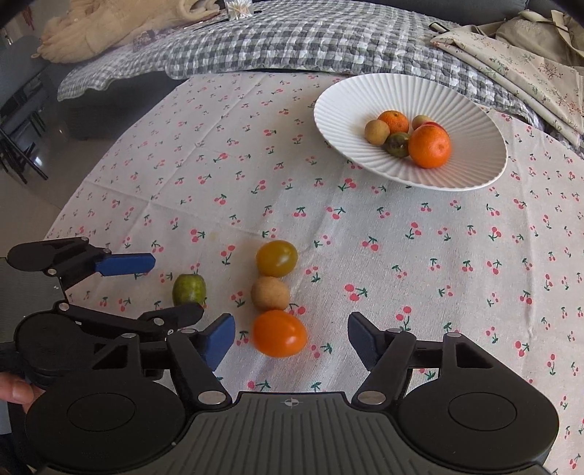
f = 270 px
Does the white ribbed plate at (339, 109) lie closer to the camera than the orange tomato at (280, 333), or farther from it?
A) closer B) farther
B)
So the gripper opens to 6.2 centimetres. Is the yellow tomato at (276, 257) too wide for it?
A) Yes B) No
B)
Toward which side of the frame must the orange tomato at (280, 333) be moved to get to the green fruit at (189, 289)? Pick left or right.
A) right B) left
B)
For moving the white ribbed plate at (339, 109) to the brown fruit at (270, 293), state the direction in the image: up or down.
A) up B) down
B)
The location of the green fruit at (189, 289): how do I move the yellow tomato at (276, 257) there, using the camera's left/right, up/down and forward/back?
A) left 6.9 centimetres, up 2.5 centimetres and back 0.0 centimetres B) right 6.9 centimetres, down 2.5 centimetres and back 0.0 centimetres C) right 6.9 centimetres, up 2.5 centimetres and back 0.0 centimetres D) left 6.9 centimetres, down 2.5 centimetres and back 0.0 centimetres
D)
Along the horizontal axis of the image, is the green fruit at (189, 289) left or right of the white ribbed plate at (339, 109)?
A) right B) left
B)
